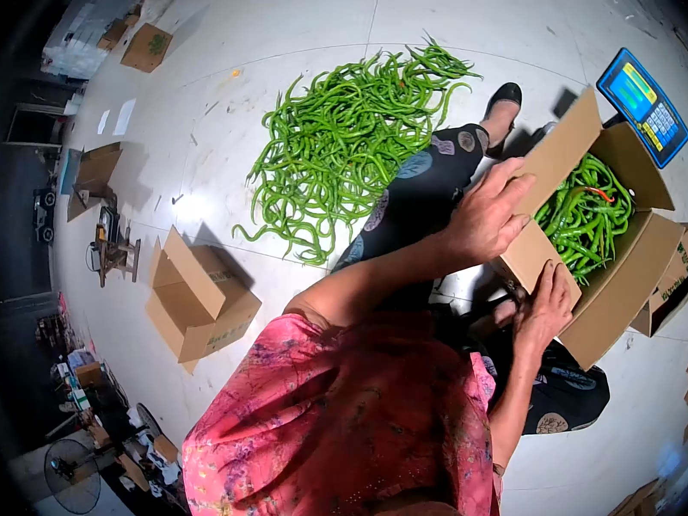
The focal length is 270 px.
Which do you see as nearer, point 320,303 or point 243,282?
point 320,303

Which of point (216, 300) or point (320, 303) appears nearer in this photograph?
point (320, 303)

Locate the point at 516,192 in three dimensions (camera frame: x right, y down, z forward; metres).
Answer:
(0.191, -0.074, 0.243)

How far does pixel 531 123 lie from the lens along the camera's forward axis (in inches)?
24.12

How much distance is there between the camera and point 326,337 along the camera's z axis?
317 mm

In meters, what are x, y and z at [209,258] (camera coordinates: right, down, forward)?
(-0.514, 0.001, 0.917)

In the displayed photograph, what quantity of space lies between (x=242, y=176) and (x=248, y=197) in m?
0.093

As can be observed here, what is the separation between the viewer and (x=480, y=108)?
2.102 ft

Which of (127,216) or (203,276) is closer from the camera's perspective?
(203,276)

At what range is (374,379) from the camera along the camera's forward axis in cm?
26.3

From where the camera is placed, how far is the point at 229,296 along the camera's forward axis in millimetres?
839

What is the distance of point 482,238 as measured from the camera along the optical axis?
0.259 metres

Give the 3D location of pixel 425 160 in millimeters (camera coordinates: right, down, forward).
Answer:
(111, -135, 335)

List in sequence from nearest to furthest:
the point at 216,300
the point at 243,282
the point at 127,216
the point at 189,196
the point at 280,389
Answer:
1. the point at 280,389
2. the point at 216,300
3. the point at 243,282
4. the point at 189,196
5. the point at 127,216

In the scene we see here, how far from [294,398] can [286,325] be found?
0.327ft

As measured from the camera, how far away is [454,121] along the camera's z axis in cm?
66.3

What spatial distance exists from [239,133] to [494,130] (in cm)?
89.3

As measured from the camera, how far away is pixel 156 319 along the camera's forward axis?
31.74 inches

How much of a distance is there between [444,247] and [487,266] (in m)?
0.503

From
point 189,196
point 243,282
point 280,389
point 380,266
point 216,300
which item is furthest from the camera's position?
point 189,196

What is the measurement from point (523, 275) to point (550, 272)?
5.1 centimetres

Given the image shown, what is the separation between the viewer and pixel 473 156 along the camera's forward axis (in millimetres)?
422

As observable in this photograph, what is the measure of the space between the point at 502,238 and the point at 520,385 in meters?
0.236
